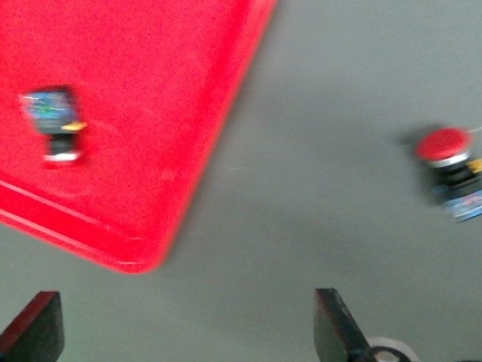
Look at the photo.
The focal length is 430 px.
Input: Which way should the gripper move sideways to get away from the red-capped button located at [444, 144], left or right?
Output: left
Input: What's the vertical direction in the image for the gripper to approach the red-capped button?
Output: up
